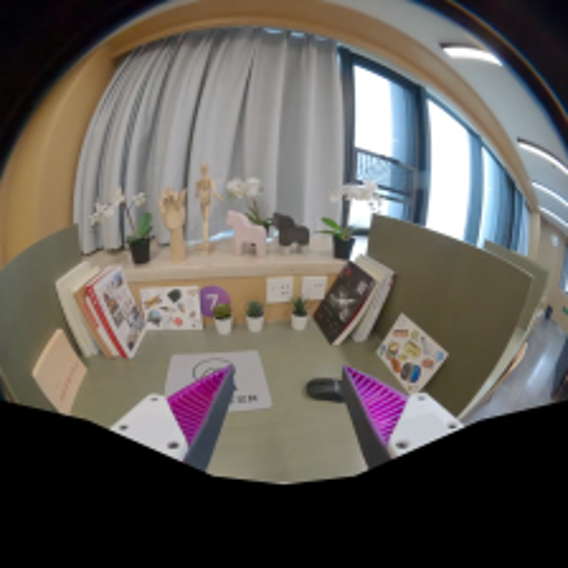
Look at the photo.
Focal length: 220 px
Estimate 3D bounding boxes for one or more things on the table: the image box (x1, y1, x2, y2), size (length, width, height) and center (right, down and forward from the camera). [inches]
1. black computer mouse: [307, 378, 345, 403]; [3.4, 1.8, 1.5]; [3.8, 9.7, 18.4] in

